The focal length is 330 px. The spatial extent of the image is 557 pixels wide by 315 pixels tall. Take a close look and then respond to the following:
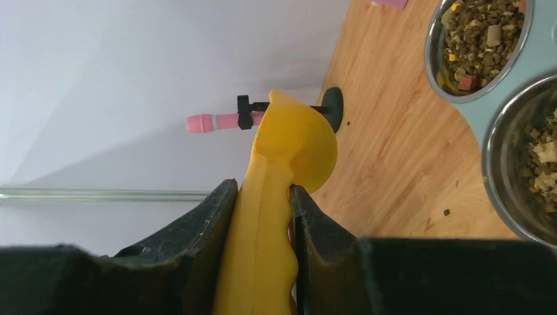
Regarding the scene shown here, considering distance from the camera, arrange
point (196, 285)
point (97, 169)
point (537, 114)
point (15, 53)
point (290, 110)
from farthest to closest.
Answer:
point (97, 169)
point (15, 53)
point (537, 114)
point (290, 110)
point (196, 285)

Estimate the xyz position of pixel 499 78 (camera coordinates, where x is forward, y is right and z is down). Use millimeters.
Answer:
(277, 187, -67)

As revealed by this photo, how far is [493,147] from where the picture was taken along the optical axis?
0.285 metres

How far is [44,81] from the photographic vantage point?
77.7 centimetres

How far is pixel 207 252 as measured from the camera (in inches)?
3.45

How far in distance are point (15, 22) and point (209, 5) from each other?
1.308ft

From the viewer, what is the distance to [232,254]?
0.099 meters

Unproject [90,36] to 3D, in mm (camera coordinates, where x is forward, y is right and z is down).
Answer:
(708, -409, -263)

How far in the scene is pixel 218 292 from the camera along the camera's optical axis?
90 mm

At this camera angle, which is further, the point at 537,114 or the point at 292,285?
the point at 537,114

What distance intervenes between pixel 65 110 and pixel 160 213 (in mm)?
437

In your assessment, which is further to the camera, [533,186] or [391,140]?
[391,140]

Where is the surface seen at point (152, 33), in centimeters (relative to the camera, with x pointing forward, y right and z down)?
(71.7, -27.8, -27.2)

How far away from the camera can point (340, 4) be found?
71.6cm

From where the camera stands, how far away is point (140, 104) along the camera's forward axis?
85.8 cm

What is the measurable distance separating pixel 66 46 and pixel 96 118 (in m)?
0.212

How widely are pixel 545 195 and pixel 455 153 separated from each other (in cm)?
14.4

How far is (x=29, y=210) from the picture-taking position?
103.0cm

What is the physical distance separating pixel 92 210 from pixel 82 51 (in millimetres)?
558

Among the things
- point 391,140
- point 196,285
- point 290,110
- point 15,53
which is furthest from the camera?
point 15,53

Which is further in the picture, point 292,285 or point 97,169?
point 97,169

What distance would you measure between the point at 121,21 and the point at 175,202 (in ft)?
2.096

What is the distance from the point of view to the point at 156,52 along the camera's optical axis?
75.2 cm
